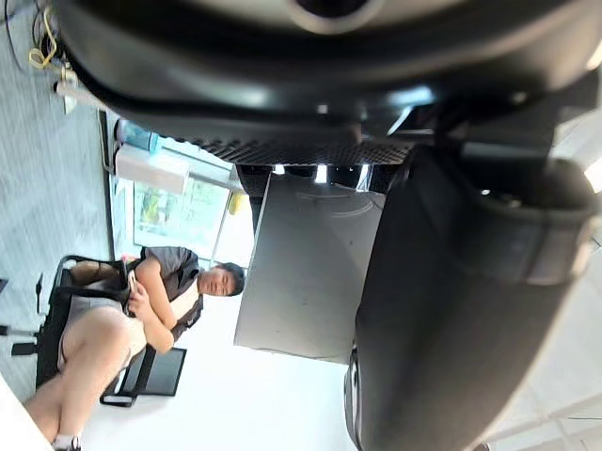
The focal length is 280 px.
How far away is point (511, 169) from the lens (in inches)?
1.76

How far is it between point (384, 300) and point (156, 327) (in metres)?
1.35

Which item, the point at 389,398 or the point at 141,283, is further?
the point at 141,283

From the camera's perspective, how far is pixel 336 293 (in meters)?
0.09

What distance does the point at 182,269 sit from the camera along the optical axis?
4.279 feet

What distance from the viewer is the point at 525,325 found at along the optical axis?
0.151 feet

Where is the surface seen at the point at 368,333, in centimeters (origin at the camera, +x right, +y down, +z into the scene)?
(1.3, 2.2, 6.8)

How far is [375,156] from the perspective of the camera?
75 millimetres

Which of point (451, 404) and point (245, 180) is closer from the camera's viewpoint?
point (451, 404)

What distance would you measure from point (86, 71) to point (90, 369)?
1031 mm

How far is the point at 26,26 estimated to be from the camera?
3.504 ft

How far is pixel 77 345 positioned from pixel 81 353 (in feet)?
0.09

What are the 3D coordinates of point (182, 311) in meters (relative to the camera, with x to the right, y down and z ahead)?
(-0.630, 0.332, 1.325)

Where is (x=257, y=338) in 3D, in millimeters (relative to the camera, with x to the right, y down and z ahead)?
(-19, 32, 93)

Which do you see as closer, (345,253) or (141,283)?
(345,253)

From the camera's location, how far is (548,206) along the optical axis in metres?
0.04

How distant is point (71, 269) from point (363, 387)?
4.161 feet

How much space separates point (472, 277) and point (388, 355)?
0.03 meters

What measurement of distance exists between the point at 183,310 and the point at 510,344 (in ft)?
4.86

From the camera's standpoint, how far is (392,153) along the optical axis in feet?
0.24

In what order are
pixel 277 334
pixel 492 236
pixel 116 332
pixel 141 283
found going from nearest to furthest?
pixel 492 236 → pixel 277 334 → pixel 116 332 → pixel 141 283

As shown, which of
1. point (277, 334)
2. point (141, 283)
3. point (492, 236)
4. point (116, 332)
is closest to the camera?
point (492, 236)

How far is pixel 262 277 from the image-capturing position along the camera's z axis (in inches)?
3.69
